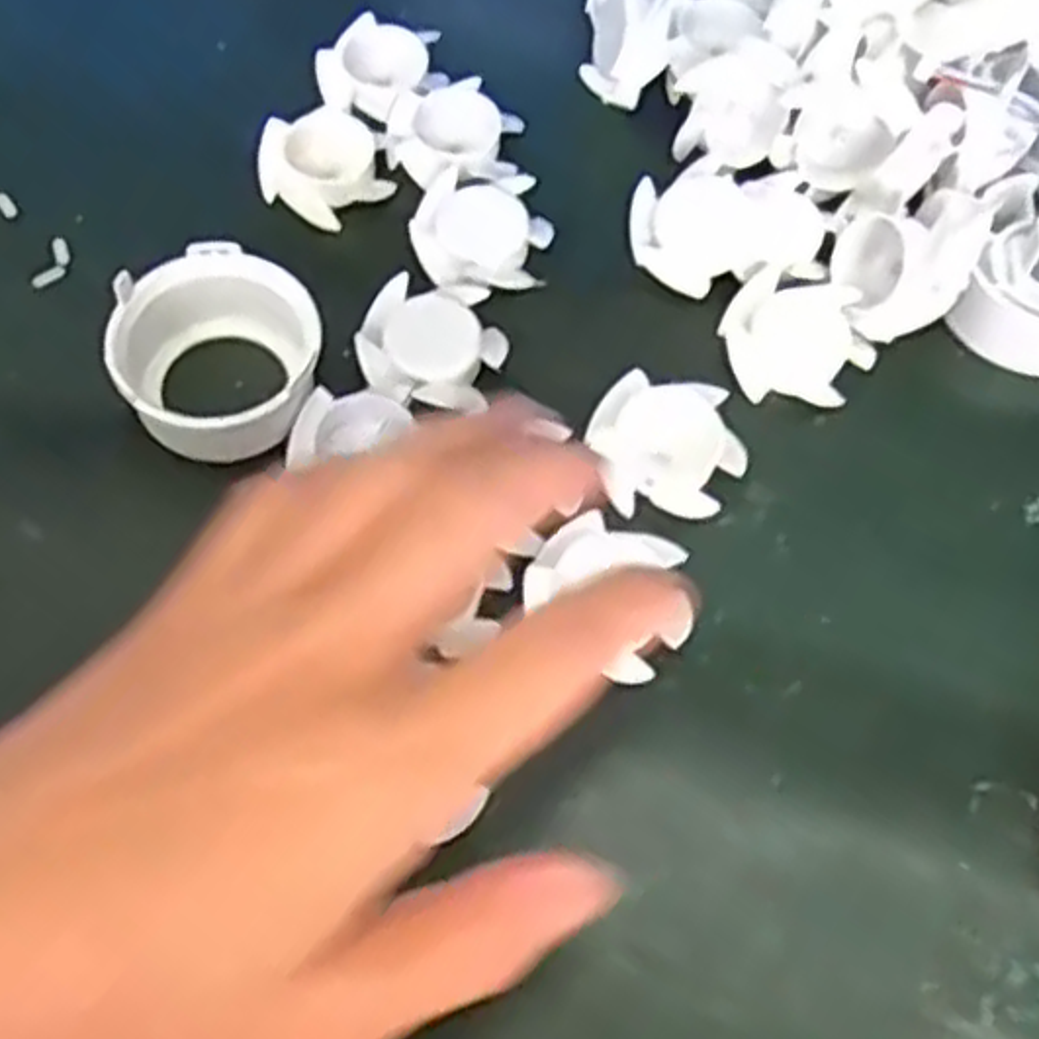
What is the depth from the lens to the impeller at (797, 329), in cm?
33.3
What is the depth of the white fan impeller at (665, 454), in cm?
31.5
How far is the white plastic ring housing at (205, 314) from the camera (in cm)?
31.4
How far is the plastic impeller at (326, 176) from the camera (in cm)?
35.9
